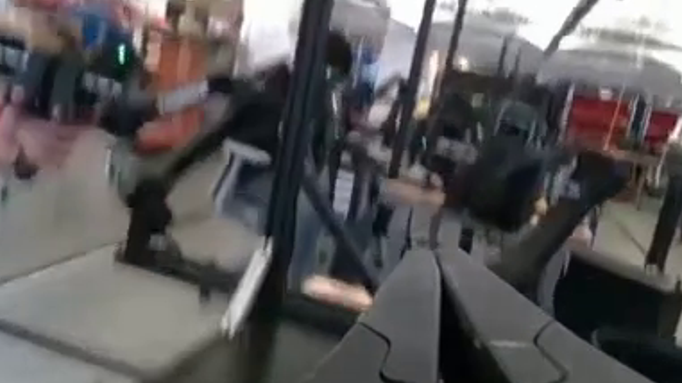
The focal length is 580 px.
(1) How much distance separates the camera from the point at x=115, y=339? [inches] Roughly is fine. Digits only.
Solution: 93
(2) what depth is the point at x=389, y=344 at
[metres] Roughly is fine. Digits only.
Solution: 0.07
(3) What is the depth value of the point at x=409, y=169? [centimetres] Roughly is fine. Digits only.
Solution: 264
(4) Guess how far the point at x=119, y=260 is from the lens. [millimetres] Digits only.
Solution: 972
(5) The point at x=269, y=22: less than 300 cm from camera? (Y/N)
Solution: N.
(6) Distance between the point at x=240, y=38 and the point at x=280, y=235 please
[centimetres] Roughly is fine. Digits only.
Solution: 448
